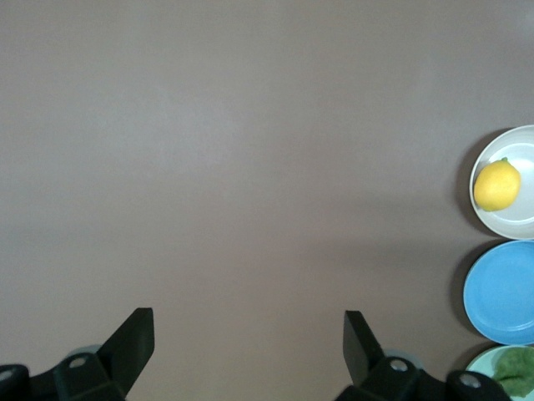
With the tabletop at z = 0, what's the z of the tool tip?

44.2 centimeters.

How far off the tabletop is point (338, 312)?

0.0 centimeters.

